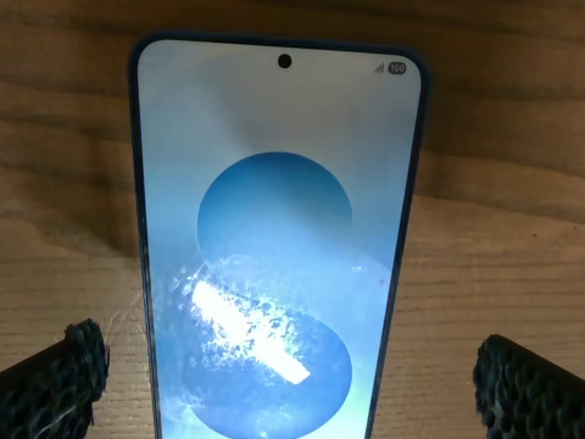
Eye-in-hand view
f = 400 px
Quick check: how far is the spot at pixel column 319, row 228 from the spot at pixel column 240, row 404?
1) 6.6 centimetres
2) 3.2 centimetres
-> 1
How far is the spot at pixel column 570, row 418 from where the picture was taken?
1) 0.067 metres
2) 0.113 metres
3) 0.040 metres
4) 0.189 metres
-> 1
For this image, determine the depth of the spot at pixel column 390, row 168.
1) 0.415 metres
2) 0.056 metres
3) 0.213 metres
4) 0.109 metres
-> 4
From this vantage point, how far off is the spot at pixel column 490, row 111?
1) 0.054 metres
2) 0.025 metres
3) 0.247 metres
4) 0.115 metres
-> 4
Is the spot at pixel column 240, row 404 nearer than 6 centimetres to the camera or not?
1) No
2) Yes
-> 1
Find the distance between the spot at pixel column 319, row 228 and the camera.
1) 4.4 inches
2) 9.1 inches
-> 1
